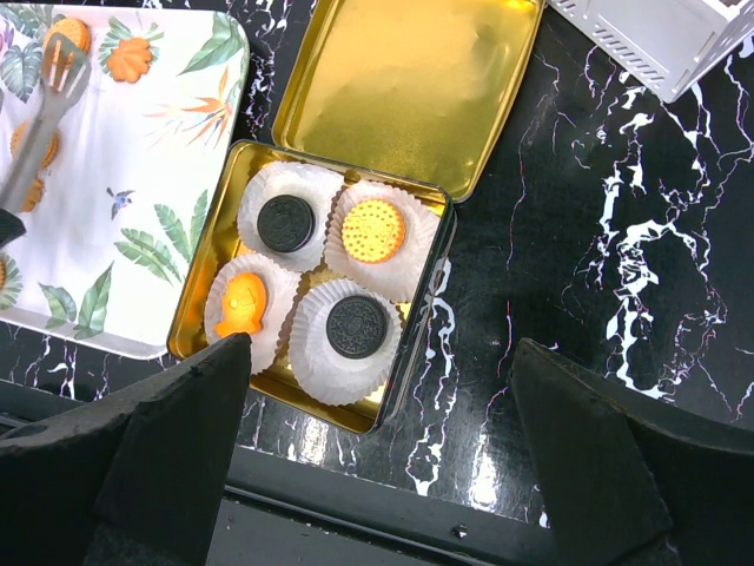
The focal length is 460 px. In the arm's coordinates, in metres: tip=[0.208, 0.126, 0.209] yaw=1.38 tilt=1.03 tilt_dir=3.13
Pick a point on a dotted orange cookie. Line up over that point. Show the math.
Dotted orange cookie: at (372, 232)
Where the gripper would land: (456, 348)
Error right in the image ≈ -0.056 m
Error up in the image ≈ 0.085 m
Image right, in the arm's axes = (cos(yaw), sin(yaw)) = (cos(1.38), sin(1.38)) = (0.190, 0.982)
Image up, in the arm's axes = (-sin(yaw), cos(yaw)) = (-0.982, 0.190)
Move = error right × image right + error up × image up = -0.056 × (0.190, 0.982) + 0.085 × (-0.982, 0.190) = (-0.094, -0.039) m
New position = tip + move = (0.208, 0.126) + (-0.094, -0.039) = (0.114, 0.087) m
Distance to move = √((-0.094)² + (-0.039)²) = 0.102 m
Already lined up (within 0.02 m)? 0.102 ≥ 0.02, so no
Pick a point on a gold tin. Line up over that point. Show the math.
Gold tin: at (402, 89)
Where the gripper would land: (456, 348)
Error right in the image ≈ -0.035 m
Error up in the image ≈ 0.202 m
Image right, in the arm's axes = (cos(yaw), sin(yaw)) = (cos(1.38), sin(1.38)) = (0.190, 0.982)
Image up, in the arm's axes = (-sin(yaw), cos(yaw)) = (-0.982, 0.190)
Move = error right × image right + error up × image up = -0.035 × (0.190, 0.982) + 0.202 × (-0.982, 0.190) = (-0.205, 0.004) m
New position = tip + move = (0.208, 0.126) + (-0.205, 0.004) = (0.003, 0.130) m
Distance to move = √((-0.205)² + 0.004²) = 0.205 m
Already lined up (within 0.02 m)? 0.205 ≥ 0.02, so no
